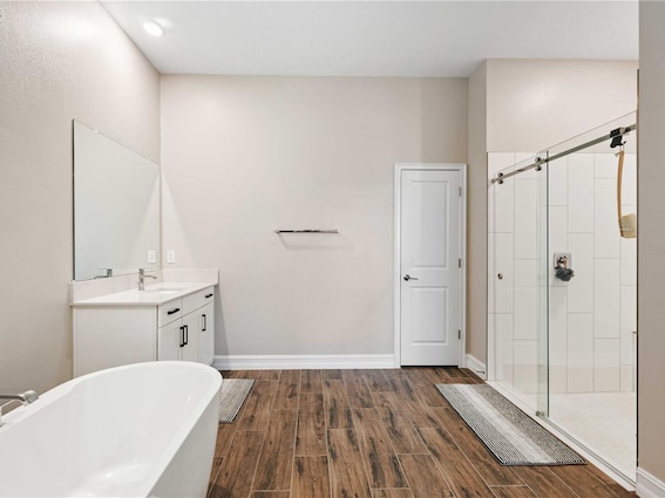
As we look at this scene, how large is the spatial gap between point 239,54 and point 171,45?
0.57 meters

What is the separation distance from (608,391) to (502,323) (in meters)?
1.04

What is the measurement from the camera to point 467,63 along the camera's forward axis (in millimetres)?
3524

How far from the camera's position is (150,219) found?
341cm

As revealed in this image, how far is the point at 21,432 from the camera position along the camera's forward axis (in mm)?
1338

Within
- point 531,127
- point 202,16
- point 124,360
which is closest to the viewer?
point 124,360

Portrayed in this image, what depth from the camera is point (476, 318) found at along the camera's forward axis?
3.65m

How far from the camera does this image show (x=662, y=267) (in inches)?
69.6

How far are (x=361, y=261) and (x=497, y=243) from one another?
126cm

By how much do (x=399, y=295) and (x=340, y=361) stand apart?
34.9 inches

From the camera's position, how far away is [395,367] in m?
3.75

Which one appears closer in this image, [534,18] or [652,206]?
[652,206]

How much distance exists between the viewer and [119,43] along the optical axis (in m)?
2.81

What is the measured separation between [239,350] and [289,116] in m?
2.41

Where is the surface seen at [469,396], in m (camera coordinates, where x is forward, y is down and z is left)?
(3.04, 1.19, -1.10)

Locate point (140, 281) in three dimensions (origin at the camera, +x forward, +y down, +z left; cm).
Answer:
(291, 26, 154)

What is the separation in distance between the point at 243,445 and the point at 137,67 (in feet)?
10.2

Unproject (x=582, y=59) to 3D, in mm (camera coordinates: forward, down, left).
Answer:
(3502, -1748, -2292)

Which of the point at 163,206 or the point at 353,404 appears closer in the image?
the point at 353,404

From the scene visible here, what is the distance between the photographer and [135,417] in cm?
183

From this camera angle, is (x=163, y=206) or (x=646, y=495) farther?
(x=163, y=206)

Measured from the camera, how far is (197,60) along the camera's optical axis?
3364 millimetres

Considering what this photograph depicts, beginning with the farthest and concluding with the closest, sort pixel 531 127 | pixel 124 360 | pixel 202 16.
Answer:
pixel 531 127, pixel 202 16, pixel 124 360
